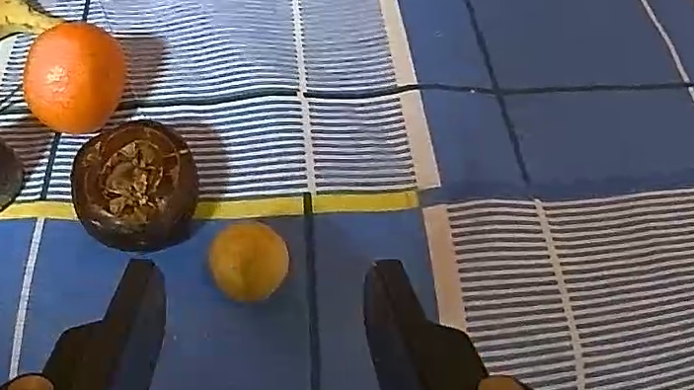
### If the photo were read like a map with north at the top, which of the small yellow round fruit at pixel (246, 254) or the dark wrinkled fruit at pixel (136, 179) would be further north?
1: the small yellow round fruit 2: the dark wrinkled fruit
2

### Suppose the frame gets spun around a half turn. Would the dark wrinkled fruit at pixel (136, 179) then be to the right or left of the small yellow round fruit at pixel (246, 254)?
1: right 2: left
1

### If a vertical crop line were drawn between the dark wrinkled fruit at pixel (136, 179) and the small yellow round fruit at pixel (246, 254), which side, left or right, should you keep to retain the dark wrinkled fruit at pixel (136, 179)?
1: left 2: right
1

